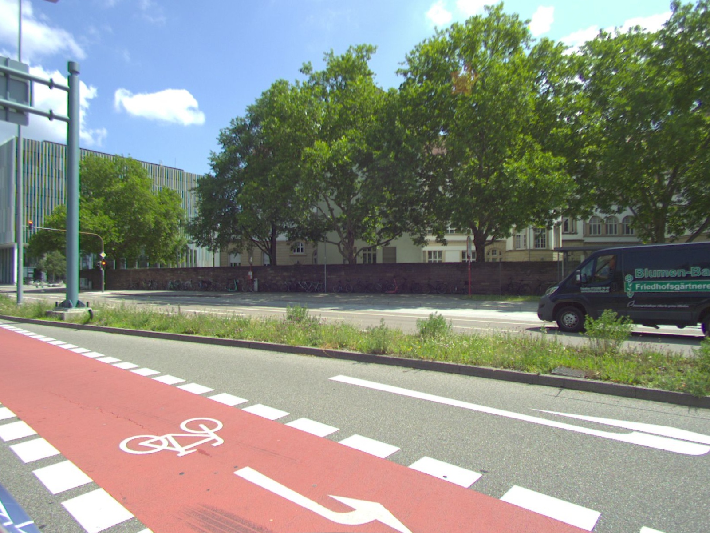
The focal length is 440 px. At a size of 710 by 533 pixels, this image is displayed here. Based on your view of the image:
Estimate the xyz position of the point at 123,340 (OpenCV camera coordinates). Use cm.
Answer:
(-495, 153, 928)

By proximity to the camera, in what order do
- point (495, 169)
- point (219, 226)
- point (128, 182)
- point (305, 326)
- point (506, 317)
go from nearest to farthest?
point (305, 326) → point (506, 317) → point (495, 169) → point (219, 226) → point (128, 182)

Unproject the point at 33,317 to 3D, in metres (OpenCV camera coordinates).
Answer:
(-9.78, 1.50, 13.15)

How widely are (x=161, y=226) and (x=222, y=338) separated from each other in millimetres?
46797

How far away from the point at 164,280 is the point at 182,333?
39.1 m

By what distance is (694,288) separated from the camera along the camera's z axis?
10069 millimetres

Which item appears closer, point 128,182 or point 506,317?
point 506,317

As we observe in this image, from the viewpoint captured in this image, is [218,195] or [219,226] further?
[219,226]

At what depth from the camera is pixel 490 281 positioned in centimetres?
3037

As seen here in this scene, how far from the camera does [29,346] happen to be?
8.62 m

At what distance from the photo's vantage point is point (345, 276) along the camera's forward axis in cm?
3458

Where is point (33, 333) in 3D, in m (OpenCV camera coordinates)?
(-7.94, 1.61, 10.66)

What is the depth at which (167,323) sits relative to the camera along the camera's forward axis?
1030cm

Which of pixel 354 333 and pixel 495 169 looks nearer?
pixel 354 333

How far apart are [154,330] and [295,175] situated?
23323mm

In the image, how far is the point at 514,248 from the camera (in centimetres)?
5724

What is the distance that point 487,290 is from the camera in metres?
30.4

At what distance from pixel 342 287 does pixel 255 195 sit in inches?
376

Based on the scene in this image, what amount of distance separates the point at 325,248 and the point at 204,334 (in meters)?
35.7

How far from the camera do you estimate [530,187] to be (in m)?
22.8

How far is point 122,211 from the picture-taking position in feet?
169

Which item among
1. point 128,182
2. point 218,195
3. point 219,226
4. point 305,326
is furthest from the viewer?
point 128,182

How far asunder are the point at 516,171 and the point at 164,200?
44985mm
